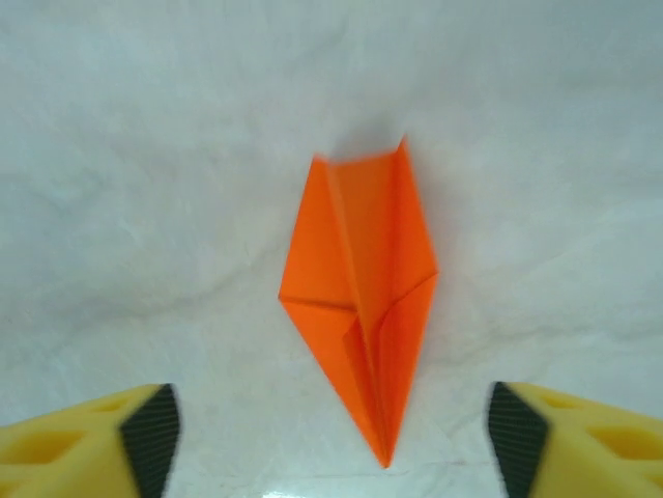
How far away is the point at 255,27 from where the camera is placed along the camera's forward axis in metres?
0.323

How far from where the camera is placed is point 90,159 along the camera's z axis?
0.365 meters

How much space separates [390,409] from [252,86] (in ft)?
0.845

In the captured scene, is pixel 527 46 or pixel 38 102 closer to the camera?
pixel 527 46

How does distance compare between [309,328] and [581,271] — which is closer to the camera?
[581,271]

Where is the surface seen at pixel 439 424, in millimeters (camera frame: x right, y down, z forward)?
(71, 110, 256)

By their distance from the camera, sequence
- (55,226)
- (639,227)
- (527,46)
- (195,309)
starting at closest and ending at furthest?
(639,227), (527,46), (195,309), (55,226)

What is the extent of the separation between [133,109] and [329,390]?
289 millimetres

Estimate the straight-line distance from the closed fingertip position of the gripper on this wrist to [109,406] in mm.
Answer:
46

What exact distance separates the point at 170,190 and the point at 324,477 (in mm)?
248

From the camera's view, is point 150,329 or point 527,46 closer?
point 527,46

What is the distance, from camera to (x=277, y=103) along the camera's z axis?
311 mm

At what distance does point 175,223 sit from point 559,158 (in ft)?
0.922

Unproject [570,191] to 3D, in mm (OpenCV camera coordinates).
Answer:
(148, -36, 246)

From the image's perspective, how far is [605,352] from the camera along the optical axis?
0.762 feet

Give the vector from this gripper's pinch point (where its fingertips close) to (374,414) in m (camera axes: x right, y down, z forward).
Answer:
(0.029, 0.070, 0.168)

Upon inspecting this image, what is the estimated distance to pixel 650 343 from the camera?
226 mm

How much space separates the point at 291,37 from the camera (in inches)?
12.30

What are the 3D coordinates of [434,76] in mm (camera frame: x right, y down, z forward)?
(73, -118, 275)

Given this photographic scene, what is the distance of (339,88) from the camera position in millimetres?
297

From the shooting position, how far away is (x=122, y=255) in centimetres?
34.4

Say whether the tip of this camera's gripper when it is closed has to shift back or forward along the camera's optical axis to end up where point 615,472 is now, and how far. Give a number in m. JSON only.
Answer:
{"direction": "back", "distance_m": 0.037}

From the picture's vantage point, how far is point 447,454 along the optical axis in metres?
0.253

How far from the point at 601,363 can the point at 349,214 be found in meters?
0.171

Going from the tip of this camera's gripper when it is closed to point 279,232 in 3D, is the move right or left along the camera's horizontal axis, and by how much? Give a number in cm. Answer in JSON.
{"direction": "left", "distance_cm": 3.7}

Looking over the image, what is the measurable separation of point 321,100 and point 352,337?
0.173 m

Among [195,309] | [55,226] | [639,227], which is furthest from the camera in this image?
[55,226]
